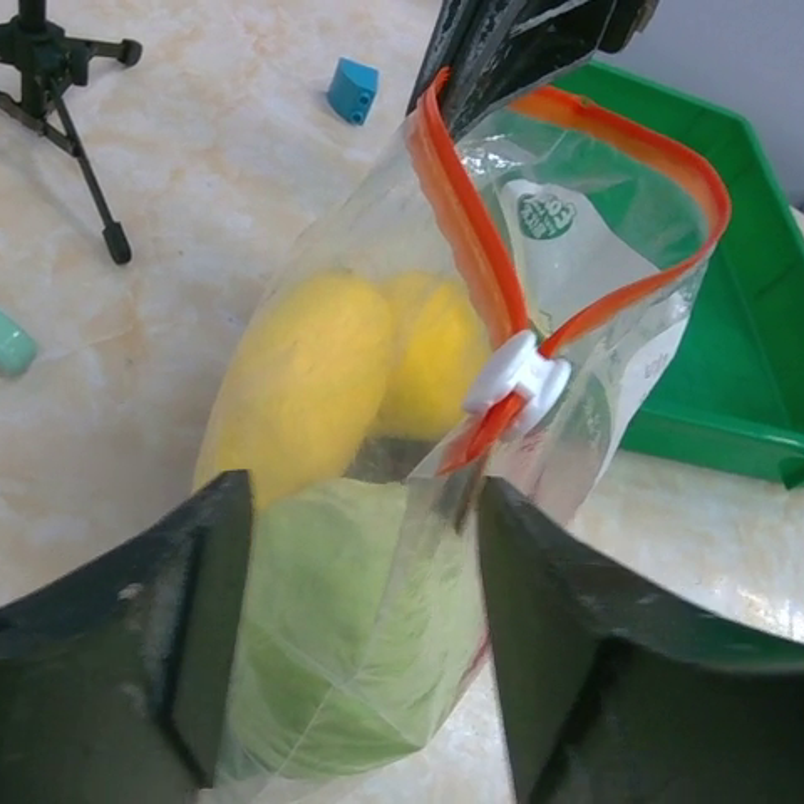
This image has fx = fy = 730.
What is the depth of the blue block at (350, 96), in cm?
52.5
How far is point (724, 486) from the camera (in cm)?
47.9
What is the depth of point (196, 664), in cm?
10.0
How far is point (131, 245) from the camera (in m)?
0.421
